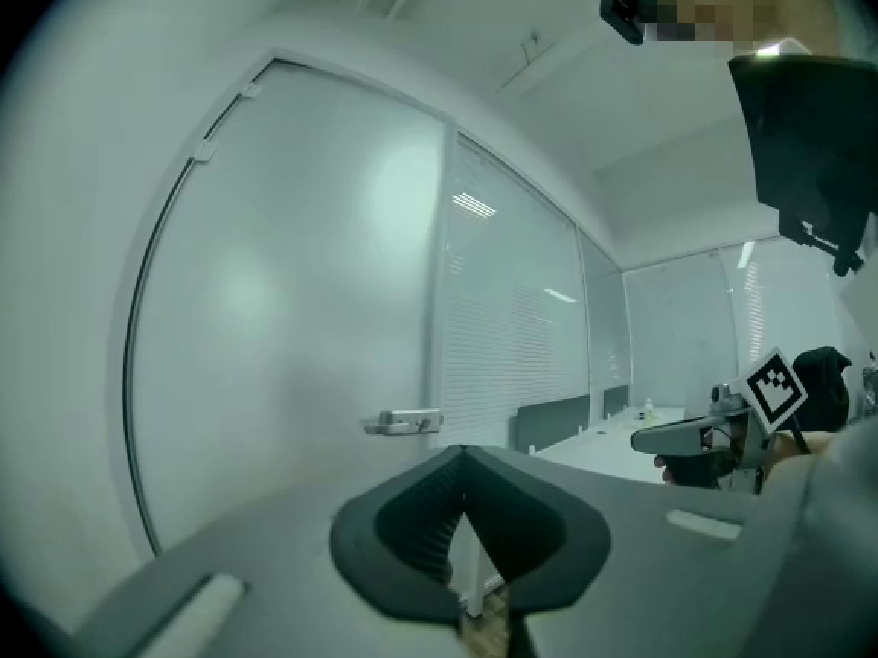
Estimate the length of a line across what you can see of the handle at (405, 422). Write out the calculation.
Actual size ≈ 23.1 cm
Endpoints: (361, 424), (441, 421)
Size in the image = √((441 − 361)² + (424 − 421)²) = 80 px
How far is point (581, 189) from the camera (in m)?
1.898
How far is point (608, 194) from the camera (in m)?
2.382
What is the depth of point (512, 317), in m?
1.028
